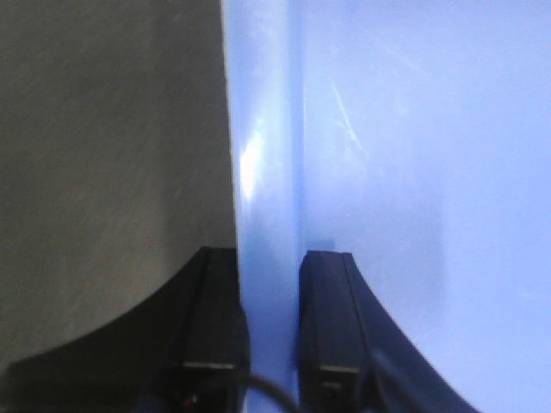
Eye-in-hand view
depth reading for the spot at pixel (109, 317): 245 millimetres.
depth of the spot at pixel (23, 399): 54 millimetres.
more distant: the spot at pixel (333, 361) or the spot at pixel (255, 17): The spot at pixel (255, 17).
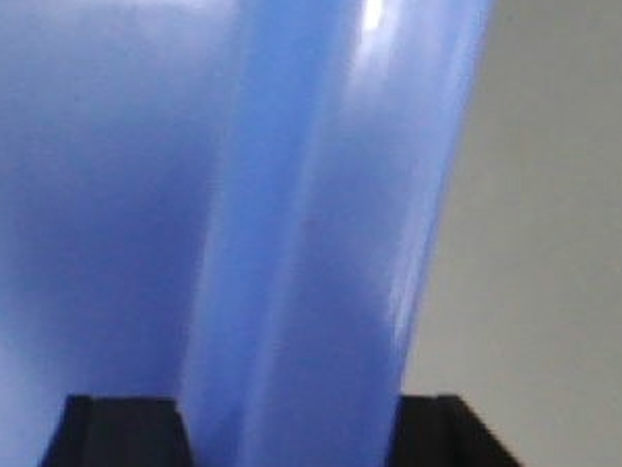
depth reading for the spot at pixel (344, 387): 99 millimetres.
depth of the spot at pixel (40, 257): 146 millimetres.
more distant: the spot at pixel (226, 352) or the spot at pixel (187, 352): The spot at pixel (187, 352).
